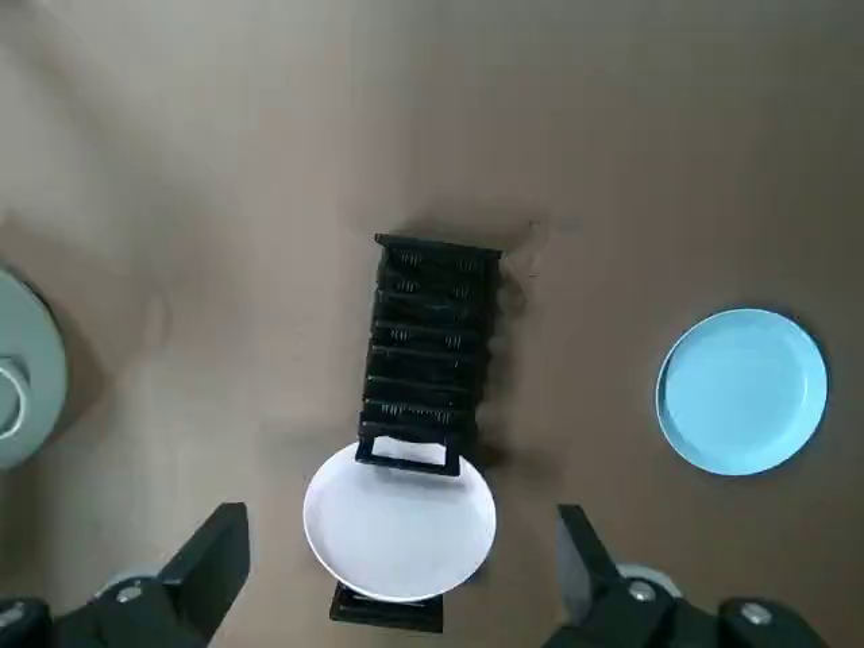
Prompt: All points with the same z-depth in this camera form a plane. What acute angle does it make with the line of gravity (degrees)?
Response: Approx. 83 deg.

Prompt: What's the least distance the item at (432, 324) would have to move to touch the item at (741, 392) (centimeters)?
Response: Approx. 18.9 cm.

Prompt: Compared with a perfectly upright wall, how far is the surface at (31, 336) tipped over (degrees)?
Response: Approx. 3 deg.

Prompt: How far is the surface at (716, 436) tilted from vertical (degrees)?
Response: Approx. 89 deg.

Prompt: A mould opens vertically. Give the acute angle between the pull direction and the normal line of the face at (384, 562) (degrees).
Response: Approx. 79 deg.

